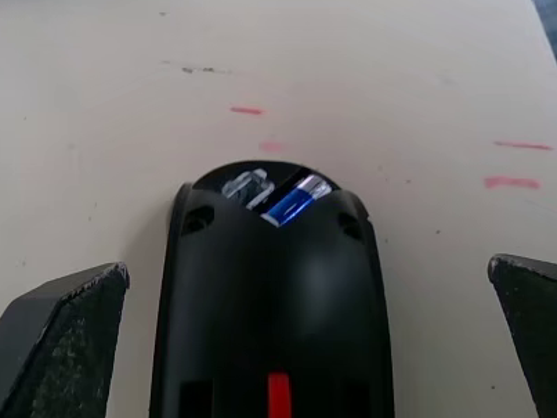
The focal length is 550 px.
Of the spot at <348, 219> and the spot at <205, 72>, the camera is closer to the spot at <348, 219>.
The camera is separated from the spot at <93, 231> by 17.2 centimetres.
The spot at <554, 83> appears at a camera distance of 23.9 centimetres.
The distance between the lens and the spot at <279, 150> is 20.0 centimetres.
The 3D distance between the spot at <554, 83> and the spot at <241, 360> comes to 19.2 centimetres.
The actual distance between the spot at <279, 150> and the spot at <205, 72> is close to 5.0 centimetres.
